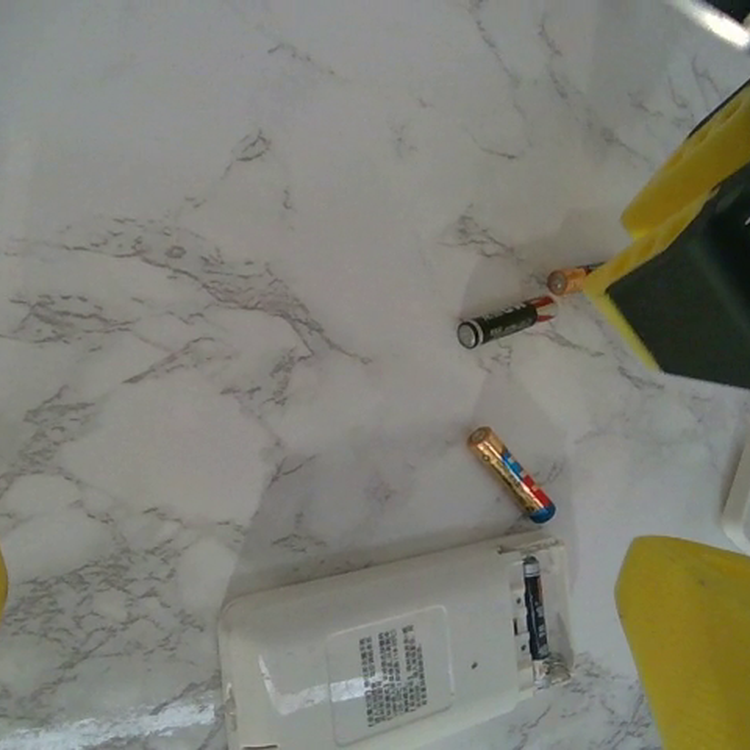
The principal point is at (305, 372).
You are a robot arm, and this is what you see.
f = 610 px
**What translation, in meters, carries the fingertip point onto the white remote? Express it along the camera axes: x forward, y right, z up.**
(0.084, 0.025, -0.054)

**From the gripper's fingertips, what is the position of the coppery battery, in meters? Axes: x forward, y right, z up.**
(0.120, 0.072, -0.007)

